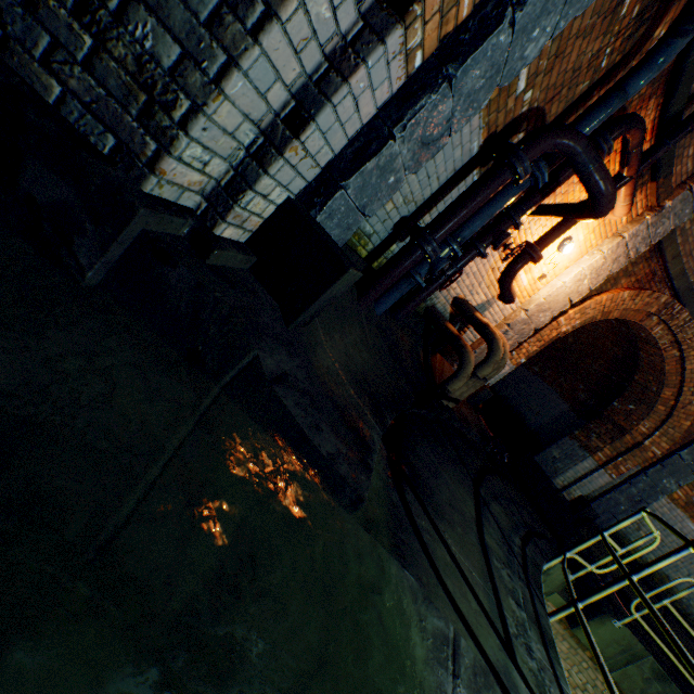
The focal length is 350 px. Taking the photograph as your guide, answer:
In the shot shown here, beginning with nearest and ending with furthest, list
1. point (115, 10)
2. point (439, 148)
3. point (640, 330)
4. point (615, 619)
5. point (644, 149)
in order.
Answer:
point (115, 10) < point (439, 148) < point (644, 149) < point (615, 619) < point (640, 330)

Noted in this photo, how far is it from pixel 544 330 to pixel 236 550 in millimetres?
7203

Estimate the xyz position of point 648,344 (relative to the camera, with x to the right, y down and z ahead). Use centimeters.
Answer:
(681, -6, 782)

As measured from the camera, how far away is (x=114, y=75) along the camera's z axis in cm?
115

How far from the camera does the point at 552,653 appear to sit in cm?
239

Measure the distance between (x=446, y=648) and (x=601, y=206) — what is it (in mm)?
3734

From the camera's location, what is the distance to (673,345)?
7461mm

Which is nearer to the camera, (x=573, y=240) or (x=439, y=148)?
(x=439, y=148)

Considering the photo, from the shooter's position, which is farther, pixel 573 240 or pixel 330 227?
pixel 573 240

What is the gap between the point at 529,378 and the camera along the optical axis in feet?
41.2

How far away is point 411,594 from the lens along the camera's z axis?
161cm

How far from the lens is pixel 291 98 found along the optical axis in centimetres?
141

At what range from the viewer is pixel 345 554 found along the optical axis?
57.6 inches

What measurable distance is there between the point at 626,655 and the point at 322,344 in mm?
7282

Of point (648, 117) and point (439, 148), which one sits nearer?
point (439, 148)

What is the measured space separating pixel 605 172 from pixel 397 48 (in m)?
2.74

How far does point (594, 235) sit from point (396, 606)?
6616 mm

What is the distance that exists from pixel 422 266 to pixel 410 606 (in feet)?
10.4

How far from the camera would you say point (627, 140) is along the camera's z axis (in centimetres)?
411

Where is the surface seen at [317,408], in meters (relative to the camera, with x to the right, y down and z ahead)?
(-0.15, 0.31, 1.75)

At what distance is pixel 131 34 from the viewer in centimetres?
111

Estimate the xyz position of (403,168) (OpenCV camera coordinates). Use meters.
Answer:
(0.37, -1.16, 2.26)

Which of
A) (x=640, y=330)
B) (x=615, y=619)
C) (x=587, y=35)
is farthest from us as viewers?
(x=640, y=330)
